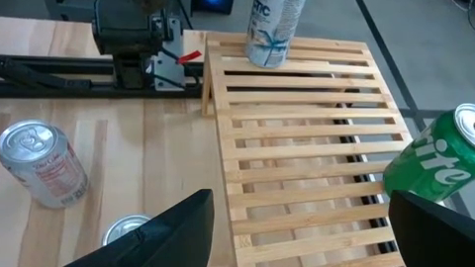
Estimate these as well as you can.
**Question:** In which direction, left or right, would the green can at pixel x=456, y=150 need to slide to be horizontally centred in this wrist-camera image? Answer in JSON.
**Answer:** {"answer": "left"}

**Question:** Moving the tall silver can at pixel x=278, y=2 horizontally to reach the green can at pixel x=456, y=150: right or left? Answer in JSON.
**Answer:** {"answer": "right"}

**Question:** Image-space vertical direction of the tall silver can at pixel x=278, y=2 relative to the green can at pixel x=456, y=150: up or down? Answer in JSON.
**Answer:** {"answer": "up"}

